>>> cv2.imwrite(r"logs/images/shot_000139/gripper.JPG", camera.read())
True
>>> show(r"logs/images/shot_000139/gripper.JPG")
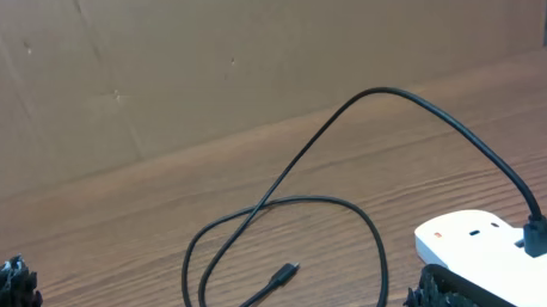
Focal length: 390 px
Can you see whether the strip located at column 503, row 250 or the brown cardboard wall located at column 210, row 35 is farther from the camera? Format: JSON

{"answer": "brown cardboard wall"}

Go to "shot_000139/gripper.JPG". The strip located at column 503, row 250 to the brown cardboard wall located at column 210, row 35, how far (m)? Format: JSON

{"answer_m": 0.464}

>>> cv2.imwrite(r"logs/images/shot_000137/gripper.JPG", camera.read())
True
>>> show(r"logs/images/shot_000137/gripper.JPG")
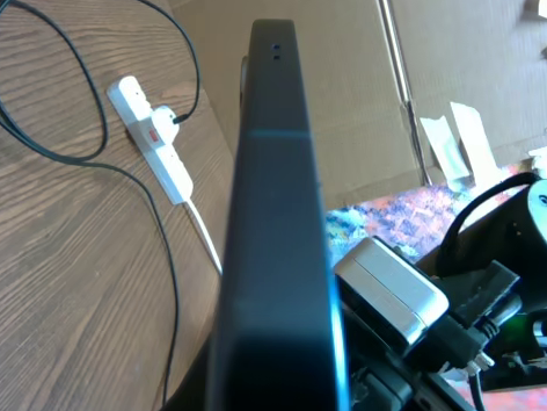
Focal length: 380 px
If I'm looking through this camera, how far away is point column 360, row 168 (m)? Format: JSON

{"answer_m": 0.957}

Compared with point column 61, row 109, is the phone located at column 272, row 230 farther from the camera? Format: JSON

{"answer": false}

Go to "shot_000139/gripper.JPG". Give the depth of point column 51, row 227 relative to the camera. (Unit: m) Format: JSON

{"answer_m": 0.512}

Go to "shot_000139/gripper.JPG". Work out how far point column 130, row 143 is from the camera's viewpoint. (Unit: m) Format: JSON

{"answer_m": 0.628}

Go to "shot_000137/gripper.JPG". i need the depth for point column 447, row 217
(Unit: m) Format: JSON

{"answer_m": 0.995}

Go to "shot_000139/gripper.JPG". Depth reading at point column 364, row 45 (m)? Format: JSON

{"answer_m": 0.615}

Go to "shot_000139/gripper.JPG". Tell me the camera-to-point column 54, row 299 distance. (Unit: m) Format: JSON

{"answer_m": 0.384}

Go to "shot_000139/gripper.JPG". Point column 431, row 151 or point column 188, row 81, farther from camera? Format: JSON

{"answer": "point column 188, row 81"}

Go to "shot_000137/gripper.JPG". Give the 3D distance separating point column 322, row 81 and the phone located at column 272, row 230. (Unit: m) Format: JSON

{"answer_m": 0.870}

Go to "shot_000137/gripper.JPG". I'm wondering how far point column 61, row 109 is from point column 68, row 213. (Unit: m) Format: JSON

{"answer_m": 0.125}

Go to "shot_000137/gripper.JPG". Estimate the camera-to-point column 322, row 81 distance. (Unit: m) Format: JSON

{"answer_m": 0.871}

